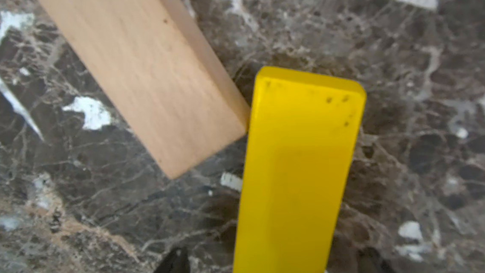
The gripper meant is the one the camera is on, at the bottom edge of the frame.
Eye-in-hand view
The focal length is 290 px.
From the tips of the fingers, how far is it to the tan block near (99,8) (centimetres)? 8.9cm
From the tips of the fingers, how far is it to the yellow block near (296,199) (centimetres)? 2.6cm
